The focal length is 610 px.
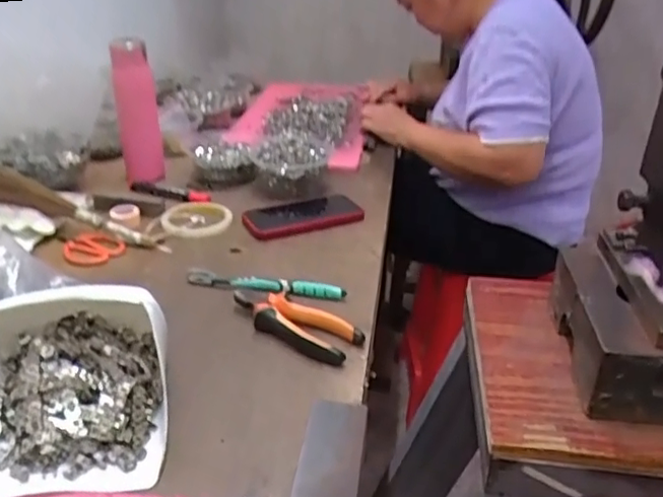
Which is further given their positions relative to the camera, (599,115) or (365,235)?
(599,115)

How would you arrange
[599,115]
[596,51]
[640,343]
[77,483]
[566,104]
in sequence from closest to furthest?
[77,483], [640,343], [566,104], [599,115], [596,51]

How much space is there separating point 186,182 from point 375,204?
12.09 inches

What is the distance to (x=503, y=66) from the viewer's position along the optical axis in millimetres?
1049

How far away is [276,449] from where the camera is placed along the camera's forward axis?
49.1 cm

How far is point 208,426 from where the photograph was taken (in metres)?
0.506

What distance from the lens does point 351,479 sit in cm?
46.0

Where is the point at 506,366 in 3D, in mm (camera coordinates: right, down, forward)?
(185, 125, 643)

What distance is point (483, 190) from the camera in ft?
3.742

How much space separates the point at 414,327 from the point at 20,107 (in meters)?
1.099

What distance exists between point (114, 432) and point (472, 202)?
2.824 ft

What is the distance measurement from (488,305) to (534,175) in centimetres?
44.8

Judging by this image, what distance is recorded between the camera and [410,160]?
3.923 ft

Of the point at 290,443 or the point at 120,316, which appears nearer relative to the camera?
the point at 290,443

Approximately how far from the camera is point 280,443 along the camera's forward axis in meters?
0.498

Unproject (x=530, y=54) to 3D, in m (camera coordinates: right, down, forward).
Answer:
(0.348, -0.340, 1.061)

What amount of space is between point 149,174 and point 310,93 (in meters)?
0.592

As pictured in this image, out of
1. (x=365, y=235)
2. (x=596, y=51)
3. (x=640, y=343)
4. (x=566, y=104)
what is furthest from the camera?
(x=596, y=51)

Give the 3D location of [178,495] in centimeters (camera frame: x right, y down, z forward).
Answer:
(-11.2, 18.1, 44.6)

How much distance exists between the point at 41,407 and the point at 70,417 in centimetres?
2.4

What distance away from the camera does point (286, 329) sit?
2.017 ft

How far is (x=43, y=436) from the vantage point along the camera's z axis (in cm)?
46.6
